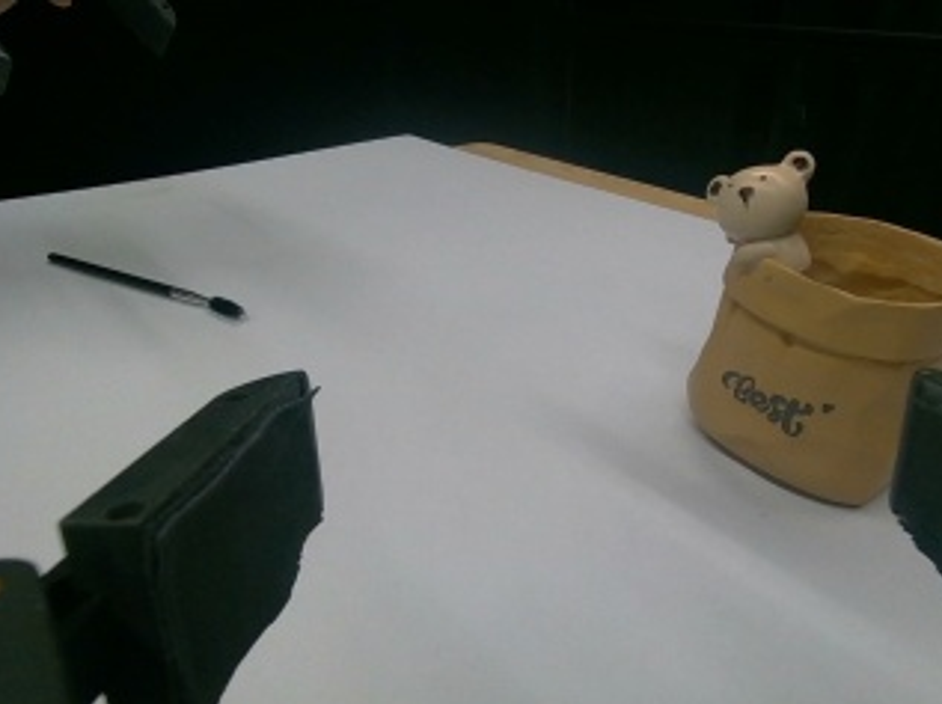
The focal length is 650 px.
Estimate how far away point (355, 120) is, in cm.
133.0
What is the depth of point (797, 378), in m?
0.20
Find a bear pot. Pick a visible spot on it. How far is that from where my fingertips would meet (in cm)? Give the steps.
Where the fingertips would meet: at (597, 393), depth ≈ 11.2 cm
Bear pot: at (839, 349), depth ≈ 18.9 cm
Ahead = object depth - fingertip depth = 18.9 - 11.2 = 7.7 cm
Right of the fingertips ≈ 7.7 cm
Down from the fingertips ≈ -0.9 cm
Distance = √(ahead² + right² + down²) = √(7.7² + 7.7² + (-0.9)²) = 10.9 cm
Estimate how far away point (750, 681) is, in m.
0.16
